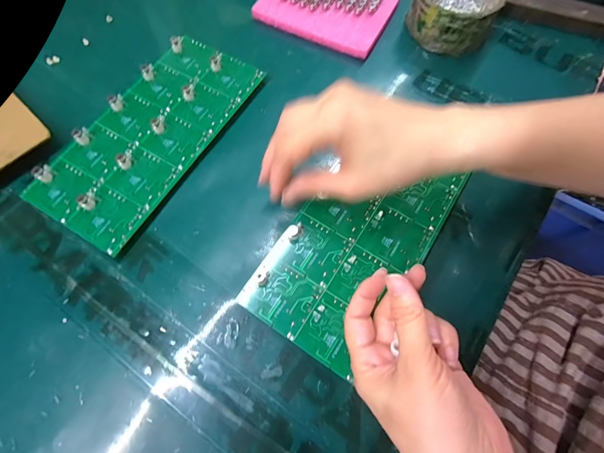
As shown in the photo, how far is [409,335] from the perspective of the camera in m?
0.178

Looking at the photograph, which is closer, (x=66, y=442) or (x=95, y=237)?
(x=66, y=442)

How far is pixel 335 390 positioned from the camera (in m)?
0.227

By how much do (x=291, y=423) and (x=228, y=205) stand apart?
17.8 centimetres

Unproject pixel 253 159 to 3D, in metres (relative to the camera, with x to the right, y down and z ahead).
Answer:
(-0.046, -0.063, 0.295)

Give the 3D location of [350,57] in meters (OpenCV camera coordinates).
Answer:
(0.053, -0.187, 0.345)

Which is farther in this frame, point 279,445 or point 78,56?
point 78,56

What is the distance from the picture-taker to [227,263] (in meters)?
0.260

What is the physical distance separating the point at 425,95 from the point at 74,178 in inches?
13.83

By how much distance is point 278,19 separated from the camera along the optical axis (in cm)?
34.9

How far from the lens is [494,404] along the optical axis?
0.872 ft

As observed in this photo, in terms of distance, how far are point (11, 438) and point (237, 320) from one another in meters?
0.168

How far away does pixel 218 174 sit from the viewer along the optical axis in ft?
0.942

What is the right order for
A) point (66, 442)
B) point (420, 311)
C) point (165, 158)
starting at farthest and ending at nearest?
point (165, 158), point (66, 442), point (420, 311)

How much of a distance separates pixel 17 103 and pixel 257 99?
0.744 ft

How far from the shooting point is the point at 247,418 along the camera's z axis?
0.716 feet

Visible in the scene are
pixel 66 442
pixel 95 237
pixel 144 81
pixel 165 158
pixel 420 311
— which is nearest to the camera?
pixel 420 311

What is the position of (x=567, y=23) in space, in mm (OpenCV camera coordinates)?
(303, -231, 354)

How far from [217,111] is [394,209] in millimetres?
193

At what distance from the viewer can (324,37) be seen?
1.126 ft

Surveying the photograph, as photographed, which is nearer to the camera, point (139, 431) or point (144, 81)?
point (139, 431)

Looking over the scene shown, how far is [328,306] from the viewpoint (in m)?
0.239

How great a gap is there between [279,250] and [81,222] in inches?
6.64
